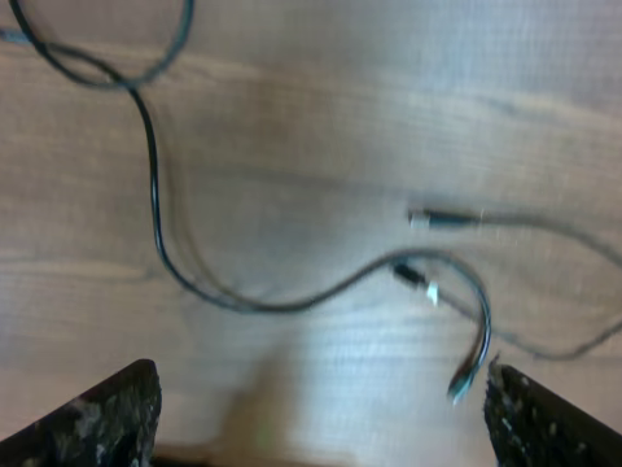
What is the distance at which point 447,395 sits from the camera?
0.353 m

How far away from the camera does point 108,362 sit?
37.1 cm

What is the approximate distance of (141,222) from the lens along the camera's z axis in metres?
0.321

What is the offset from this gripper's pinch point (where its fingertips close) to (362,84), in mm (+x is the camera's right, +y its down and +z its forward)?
(31, -130, 177)

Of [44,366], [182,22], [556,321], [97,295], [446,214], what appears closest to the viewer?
[182,22]

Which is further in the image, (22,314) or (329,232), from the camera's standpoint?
(22,314)

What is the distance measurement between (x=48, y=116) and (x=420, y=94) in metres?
0.256

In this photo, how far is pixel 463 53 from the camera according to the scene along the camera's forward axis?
0.853 feet

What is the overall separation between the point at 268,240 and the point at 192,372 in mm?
144

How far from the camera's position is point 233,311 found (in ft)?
1.121

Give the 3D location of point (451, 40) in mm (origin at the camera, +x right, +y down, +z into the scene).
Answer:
(88, -120, 258)

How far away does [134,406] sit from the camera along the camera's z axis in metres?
0.086

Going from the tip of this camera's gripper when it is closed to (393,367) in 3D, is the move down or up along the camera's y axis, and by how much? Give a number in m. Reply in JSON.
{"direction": "down", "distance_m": 0.078}

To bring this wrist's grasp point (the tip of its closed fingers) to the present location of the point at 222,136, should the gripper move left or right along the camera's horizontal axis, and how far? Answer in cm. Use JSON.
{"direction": "left", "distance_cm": 6.3}

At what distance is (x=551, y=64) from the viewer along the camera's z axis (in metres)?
0.257

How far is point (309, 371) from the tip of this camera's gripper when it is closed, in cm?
27.4

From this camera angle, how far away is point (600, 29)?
9.75 inches

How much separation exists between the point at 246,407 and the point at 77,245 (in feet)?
0.646

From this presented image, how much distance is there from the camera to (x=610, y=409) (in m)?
0.344

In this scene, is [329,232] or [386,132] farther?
[329,232]

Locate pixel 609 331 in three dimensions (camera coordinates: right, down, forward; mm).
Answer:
(234, 77, 318)

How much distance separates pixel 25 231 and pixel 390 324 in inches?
11.62

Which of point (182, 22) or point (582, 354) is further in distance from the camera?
point (582, 354)

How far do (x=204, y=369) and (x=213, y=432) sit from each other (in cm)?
7.2

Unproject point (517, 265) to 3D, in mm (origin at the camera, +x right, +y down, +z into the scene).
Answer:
(154, 24, 306)

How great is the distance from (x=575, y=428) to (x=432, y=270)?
256mm

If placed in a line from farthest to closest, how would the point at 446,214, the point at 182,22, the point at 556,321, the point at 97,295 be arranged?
the point at 97,295, the point at 556,321, the point at 446,214, the point at 182,22
